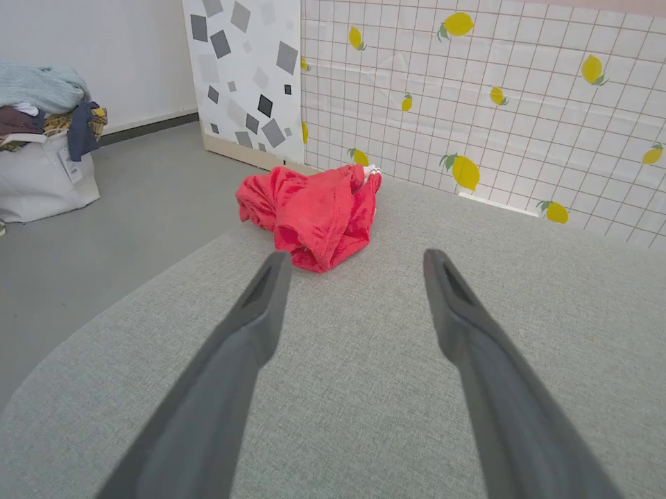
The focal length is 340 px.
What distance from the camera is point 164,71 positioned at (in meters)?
1.641

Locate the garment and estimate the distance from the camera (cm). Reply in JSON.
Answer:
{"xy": [314, 215], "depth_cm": 32.6}

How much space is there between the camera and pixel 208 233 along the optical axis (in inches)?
41.47

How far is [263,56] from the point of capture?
1128 mm

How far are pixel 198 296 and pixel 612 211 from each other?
96.9 cm

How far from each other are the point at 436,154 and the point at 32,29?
1481 millimetres

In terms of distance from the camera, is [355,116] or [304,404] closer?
[304,404]

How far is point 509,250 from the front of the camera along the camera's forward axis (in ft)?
1.205

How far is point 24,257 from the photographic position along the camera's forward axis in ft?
3.070

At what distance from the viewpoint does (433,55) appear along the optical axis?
2.822ft

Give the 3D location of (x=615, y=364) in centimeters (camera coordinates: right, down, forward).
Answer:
(21.1, 8.6, 24.6)

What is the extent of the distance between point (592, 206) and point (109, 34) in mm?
1853

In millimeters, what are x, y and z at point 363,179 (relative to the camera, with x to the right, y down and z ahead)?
(34, -82, 391)

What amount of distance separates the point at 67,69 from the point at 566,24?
1.376 meters

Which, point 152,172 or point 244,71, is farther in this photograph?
point 152,172

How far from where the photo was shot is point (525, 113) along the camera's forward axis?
81.6 cm

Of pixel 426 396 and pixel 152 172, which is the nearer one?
pixel 426 396

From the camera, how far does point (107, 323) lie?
292 mm
